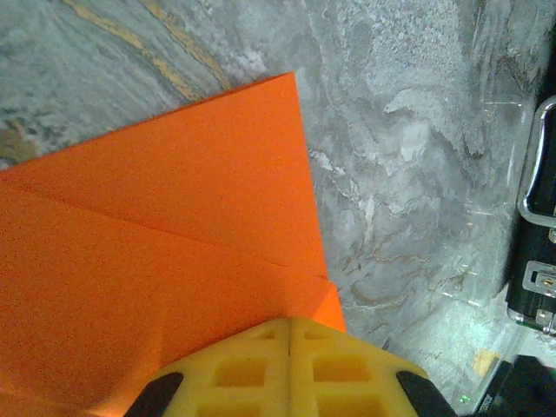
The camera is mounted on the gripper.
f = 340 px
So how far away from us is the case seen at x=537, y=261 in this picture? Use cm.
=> ~28.9 cm
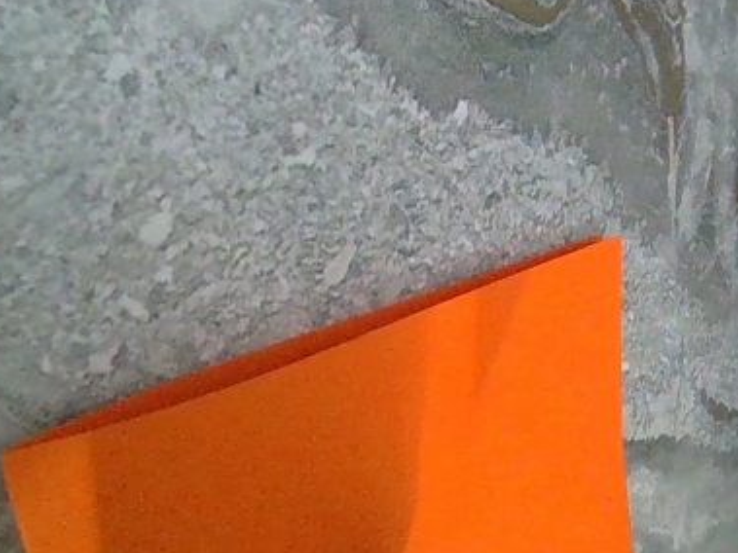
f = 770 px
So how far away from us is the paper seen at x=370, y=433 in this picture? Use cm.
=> ~9.3 cm
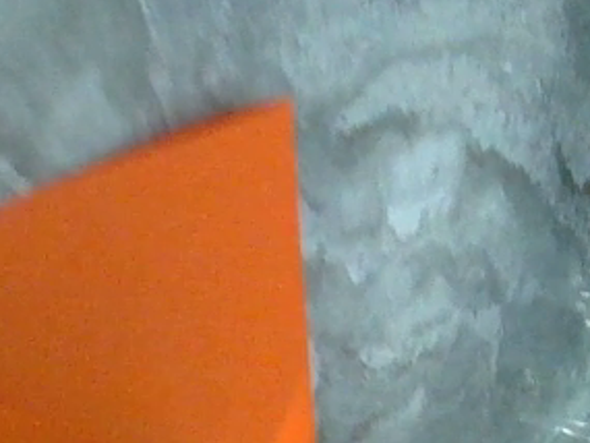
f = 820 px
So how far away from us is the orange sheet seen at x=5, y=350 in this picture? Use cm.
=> ~6.6 cm
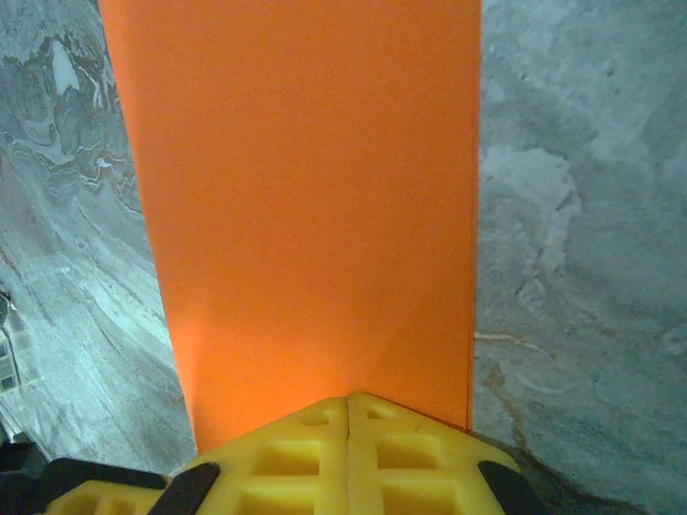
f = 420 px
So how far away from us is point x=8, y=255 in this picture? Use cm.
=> ~28.2 cm
